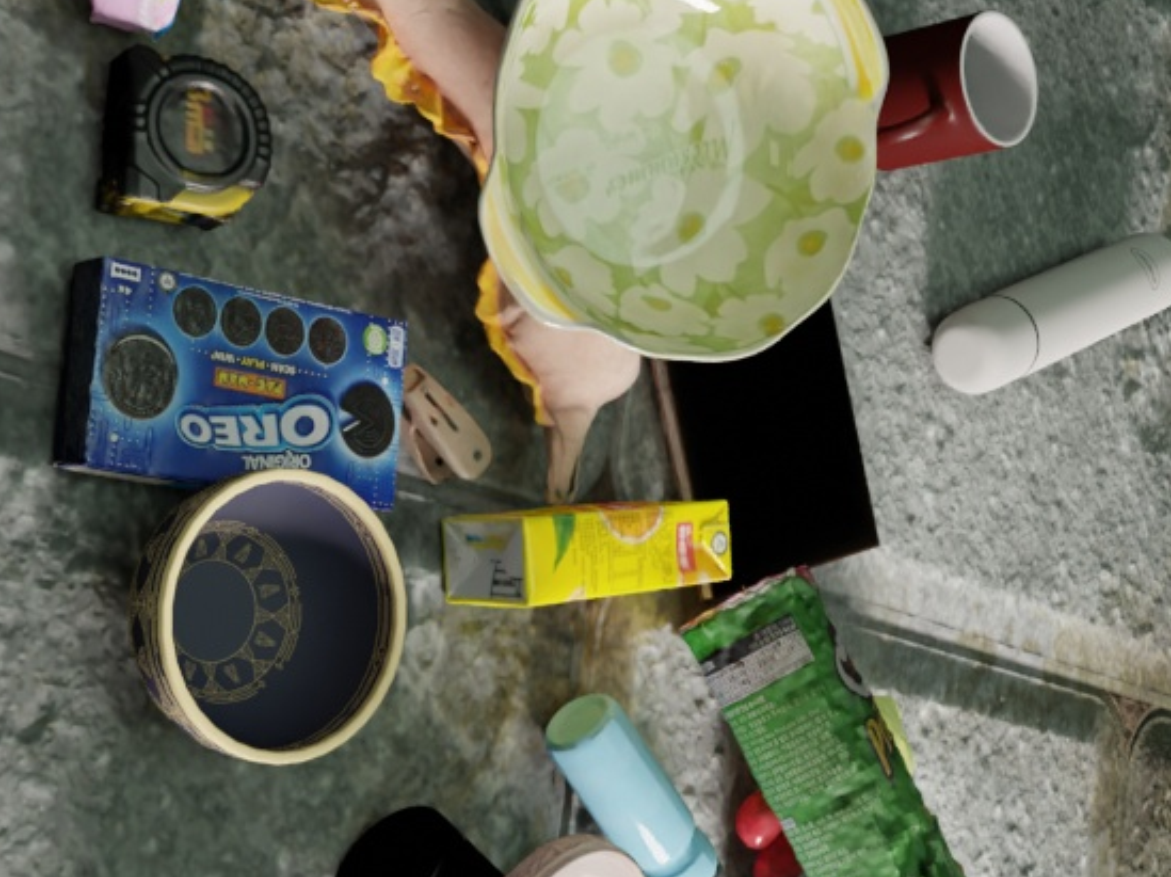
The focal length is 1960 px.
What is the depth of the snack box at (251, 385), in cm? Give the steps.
Endpoints: (61, 362), (402, 402)
Real size ≈ 13.8 cm
Apparent size = sqrt((402 - 61)^2 + (402 - 362)^2) = 343 px
Distance from the camera = focal length * real size / apparent size = 1960 * 13.8 / 343 = 78.9 cm
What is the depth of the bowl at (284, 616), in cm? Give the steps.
Endpoints: (268, 468), (268, 765)
Real size ≈ 11.6 cm
Apparent size = 765 - 468 = 297 px
Distance from the camera = focal length * real size / apparent size = 1960 * 11.6 / 297 = 76.6 cm
